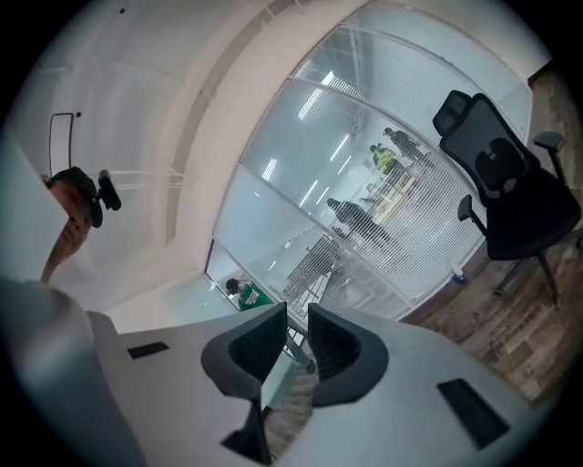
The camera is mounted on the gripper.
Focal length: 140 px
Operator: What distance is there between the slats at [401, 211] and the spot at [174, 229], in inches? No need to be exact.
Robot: 127 in
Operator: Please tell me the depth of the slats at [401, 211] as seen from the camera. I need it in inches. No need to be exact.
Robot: 32 in
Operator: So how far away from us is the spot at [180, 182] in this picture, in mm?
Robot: 1710 mm
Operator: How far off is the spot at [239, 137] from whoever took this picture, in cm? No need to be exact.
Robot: 121 cm
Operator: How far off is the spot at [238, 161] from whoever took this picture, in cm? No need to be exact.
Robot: 130 cm
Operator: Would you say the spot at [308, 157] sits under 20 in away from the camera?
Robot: No
